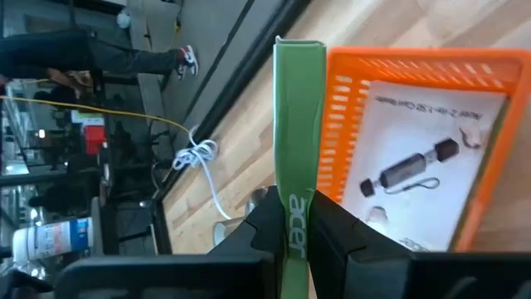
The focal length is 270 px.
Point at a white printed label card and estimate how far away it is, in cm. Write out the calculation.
Position in the image: (423, 141)
Opposite edges: (356, 146), (476, 176)
Size in pixels = sqrt((476 - 356)**2 + (176 - 146)**2) = 124 px
True size ~ 8.2 cm
Depth = focal length * true size / size in pixels = 270 * 8.2 / 124 = 17.9 cm
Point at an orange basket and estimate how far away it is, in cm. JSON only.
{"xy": [482, 70], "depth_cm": 13.0}
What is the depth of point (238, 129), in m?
0.41
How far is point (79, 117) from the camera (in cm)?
230.3
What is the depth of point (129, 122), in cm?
341.5
